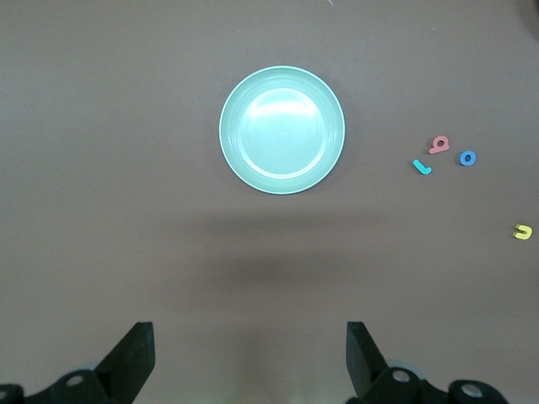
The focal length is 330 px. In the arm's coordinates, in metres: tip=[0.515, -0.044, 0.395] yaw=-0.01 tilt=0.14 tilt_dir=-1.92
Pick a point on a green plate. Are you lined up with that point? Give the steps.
Green plate: pixel (281, 125)
Where the gripper would land: (276, 192)
Error right in the image ≈ 0.008 m
Error up in the image ≈ 0.106 m
Image right, in the arm's axes = (cos(yaw), sin(yaw)) = (cos(-0.01), sin(-0.01)) = (1.000, -0.010)
Image up, in the arm's axes = (-sin(yaw), cos(yaw)) = (0.010, 1.000)
Move = error right * image right + error up * image up = 0.008 * (1.000, -0.010) + 0.106 * (0.010, 1.000) = (0.009, 0.106) m
Goal = tip + move = (0.515, -0.044) + (0.009, 0.106) = (0.524, 0.062) m
Distance to move = sqrt(0.009^2 + 0.106^2) = 0.106 m
Lined up (within 0.02 m)? 0.106 >= 0.02, so no
